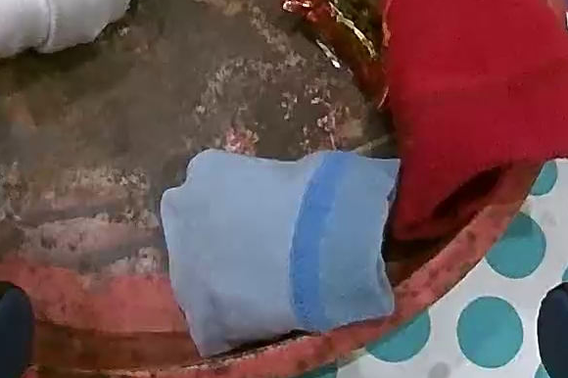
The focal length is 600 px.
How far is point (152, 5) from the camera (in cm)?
23.9
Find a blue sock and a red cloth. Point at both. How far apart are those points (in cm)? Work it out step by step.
Blue sock: at (274, 245), depth ~ 14.5 cm
Red cloth: at (492, 81), depth ~ 16.1 cm
Difference in the image plane ~ 7.3 cm
Depth difference = 16.1 - 14.5 = 1.6 cm
Distance = sqrt(difference in the image plane**2 + depth difference**2) = sqrt(7.3**2 + 1.6**2) = 7.5 cm
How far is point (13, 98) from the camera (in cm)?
21.3
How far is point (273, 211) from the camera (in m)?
0.151
